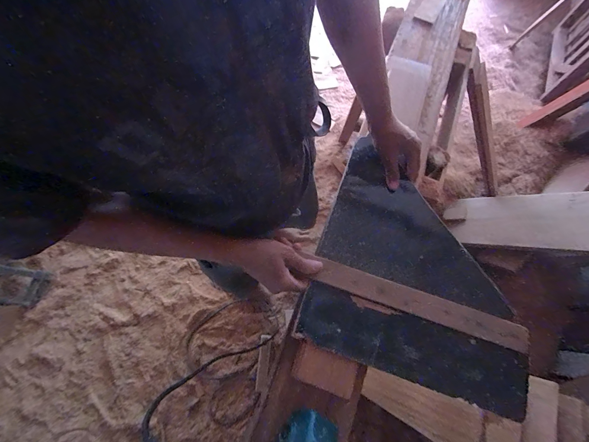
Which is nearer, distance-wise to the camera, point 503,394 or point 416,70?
point 503,394

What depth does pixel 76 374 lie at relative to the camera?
3.520 ft

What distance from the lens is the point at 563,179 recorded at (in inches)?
44.29

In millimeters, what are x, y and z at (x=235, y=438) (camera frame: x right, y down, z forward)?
(-207, 764, 982)

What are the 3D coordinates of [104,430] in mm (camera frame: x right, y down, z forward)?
(-698, 769, 1025)

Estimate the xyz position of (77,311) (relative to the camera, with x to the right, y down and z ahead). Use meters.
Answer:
(-0.888, 0.369, 1.146)

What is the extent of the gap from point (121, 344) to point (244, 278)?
53.6 centimetres

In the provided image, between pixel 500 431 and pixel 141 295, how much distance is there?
1.207 metres

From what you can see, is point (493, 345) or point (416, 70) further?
point (416, 70)

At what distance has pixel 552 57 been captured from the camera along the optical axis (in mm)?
1407

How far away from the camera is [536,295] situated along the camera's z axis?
92.5cm

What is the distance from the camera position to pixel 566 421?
1.606 feet

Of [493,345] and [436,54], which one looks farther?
[436,54]

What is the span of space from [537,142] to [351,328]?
1.180 meters

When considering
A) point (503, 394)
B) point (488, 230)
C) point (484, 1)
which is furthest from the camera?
point (484, 1)

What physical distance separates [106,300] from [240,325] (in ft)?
1.892

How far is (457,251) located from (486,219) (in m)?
0.700

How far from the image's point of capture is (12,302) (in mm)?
1122

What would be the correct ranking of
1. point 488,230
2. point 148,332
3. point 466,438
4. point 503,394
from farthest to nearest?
point 148,332 > point 488,230 > point 466,438 > point 503,394

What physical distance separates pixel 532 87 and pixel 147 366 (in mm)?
2254

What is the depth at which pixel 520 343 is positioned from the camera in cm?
41.8

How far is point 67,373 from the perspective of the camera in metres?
1.072

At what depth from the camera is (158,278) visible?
3.927ft
